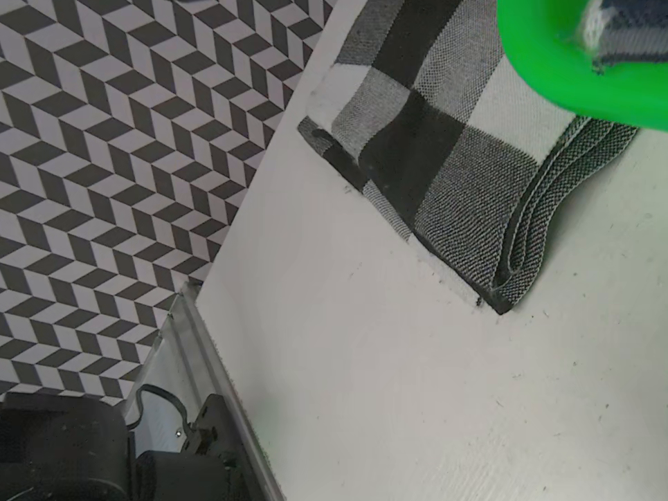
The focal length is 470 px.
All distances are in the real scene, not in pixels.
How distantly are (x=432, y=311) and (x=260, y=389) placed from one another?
184mm

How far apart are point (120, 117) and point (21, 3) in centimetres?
10.2

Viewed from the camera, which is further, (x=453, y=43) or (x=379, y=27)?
(x=379, y=27)

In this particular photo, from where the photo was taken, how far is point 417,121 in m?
0.324

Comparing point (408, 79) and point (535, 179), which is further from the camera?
point (408, 79)

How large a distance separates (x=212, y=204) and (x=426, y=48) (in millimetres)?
342

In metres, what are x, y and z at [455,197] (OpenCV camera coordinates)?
(0.073, -0.029, 0.269)

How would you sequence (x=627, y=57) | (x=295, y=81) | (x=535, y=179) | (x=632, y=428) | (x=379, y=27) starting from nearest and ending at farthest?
(x=627, y=57) → (x=632, y=428) → (x=535, y=179) → (x=379, y=27) → (x=295, y=81)

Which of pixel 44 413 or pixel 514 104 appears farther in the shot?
pixel 44 413

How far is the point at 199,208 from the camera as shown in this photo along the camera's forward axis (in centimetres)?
60.2

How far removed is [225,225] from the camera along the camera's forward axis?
2.029 feet

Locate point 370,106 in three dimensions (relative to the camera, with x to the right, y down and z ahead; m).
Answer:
(0.033, -0.102, 0.376)

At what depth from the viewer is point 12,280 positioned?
1.857ft

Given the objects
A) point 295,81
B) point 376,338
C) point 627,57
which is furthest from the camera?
point 295,81

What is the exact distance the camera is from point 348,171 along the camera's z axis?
1.252 ft

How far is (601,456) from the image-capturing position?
167 millimetres

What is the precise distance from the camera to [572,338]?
194 millimetres

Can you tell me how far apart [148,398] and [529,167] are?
48.5cm

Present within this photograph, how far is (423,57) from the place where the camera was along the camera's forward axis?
0.345 m

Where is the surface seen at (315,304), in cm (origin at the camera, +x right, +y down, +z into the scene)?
(-1.1, 4.0, 37.0)

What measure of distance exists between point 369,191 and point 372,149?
0.029m

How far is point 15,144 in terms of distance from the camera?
0.520 meters

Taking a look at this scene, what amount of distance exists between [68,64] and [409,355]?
0.423 meters
